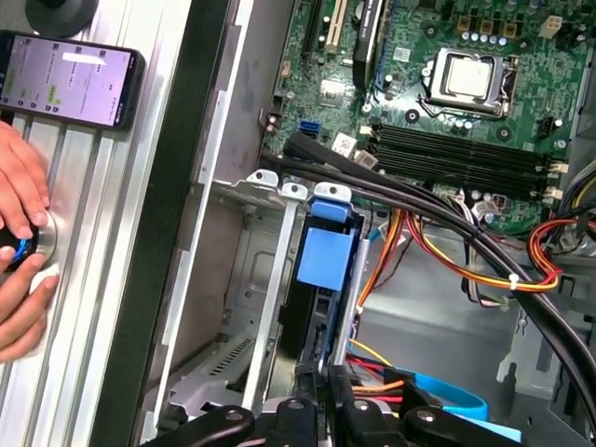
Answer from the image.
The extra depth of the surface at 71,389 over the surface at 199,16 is 183 mm.
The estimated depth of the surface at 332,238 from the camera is 171 mm.
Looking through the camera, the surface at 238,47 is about 171 mm away.
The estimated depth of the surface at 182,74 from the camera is 166 mm.
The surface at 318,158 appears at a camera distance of 249 mm.
